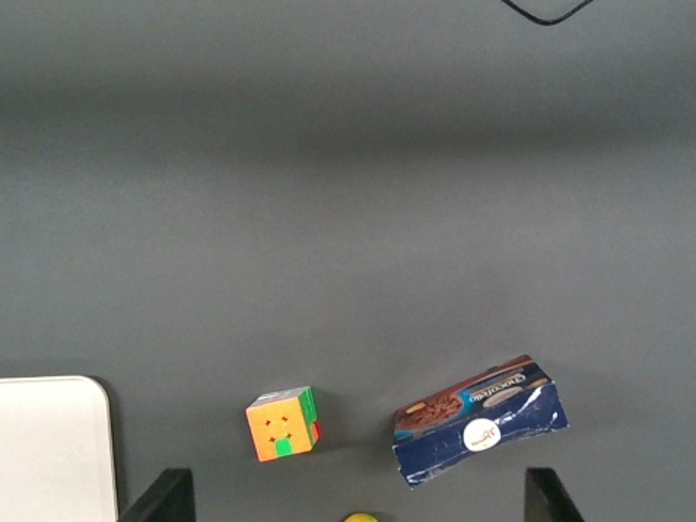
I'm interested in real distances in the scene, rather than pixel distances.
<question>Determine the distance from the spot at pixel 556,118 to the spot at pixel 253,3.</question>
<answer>Best guess: 34.1 centimetres.</answer>
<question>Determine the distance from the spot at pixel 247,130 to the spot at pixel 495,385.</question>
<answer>Best guess: 36.9 centimetres.</answer>
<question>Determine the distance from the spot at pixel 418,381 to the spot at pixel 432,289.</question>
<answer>Best guess: 10.1 centimetres.</answer>
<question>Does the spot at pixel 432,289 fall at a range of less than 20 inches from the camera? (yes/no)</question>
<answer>No.</answer>
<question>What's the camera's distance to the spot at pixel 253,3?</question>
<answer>Its depth is about 62.9 centimetres.</answer>
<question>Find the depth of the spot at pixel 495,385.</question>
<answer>Looks like 54.7 centimetres.</answer>
